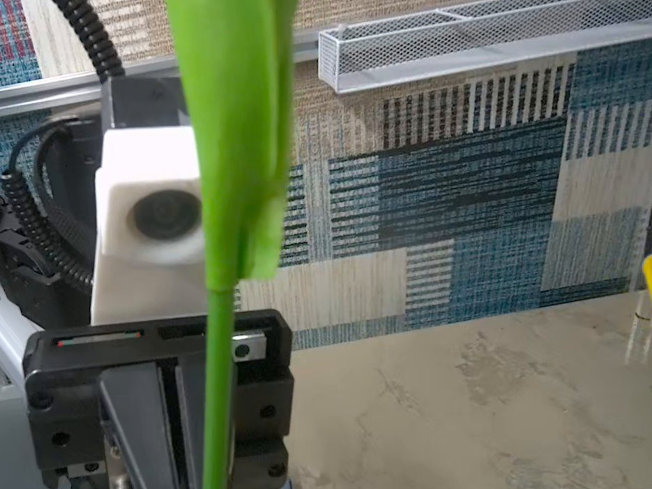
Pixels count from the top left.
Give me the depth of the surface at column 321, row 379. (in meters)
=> About 0.66 m.
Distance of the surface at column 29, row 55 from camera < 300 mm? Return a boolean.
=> false
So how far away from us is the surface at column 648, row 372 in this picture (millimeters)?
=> Its depth is about 677 mm.
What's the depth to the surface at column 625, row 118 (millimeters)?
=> 788 mm or so.
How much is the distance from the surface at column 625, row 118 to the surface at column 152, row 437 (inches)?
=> Estimated: 32 in.
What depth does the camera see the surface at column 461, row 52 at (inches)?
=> Approximately 24 in.
